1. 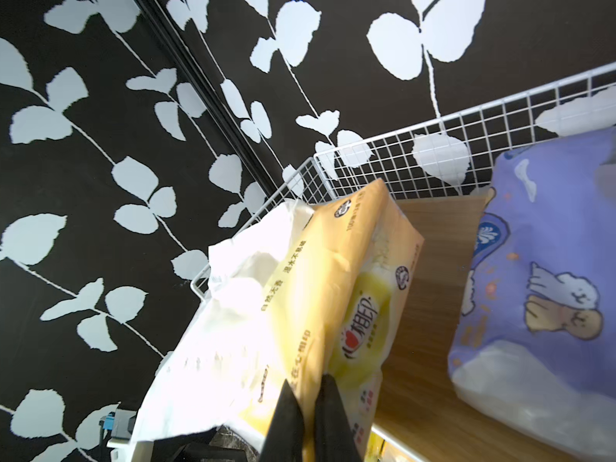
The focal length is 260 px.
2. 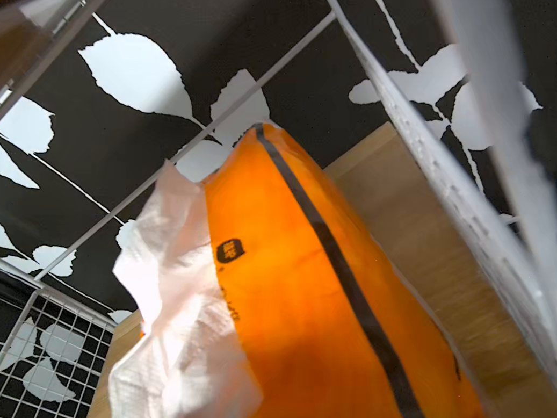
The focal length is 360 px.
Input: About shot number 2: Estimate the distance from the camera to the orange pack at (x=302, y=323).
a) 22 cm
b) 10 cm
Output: b) 10 cm
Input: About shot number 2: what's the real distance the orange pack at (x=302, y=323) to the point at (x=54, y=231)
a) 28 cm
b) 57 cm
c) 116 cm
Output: b) 57 cm
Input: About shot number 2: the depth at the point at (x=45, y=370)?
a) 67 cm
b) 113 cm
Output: a) 67 cm
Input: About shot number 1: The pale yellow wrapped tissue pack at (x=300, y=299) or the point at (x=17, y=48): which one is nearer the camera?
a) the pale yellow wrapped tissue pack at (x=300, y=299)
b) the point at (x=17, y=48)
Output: a) the pale yellow wrapped tissue pack at (x=300, y=299)
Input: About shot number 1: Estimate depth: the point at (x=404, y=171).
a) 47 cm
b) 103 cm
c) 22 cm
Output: a) 47 cm
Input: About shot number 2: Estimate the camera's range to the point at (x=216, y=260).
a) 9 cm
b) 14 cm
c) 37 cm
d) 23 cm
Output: b) 14 cm
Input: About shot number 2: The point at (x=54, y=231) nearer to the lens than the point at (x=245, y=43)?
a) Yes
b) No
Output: b) No
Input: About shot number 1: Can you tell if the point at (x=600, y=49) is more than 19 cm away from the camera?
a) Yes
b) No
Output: a) Yes
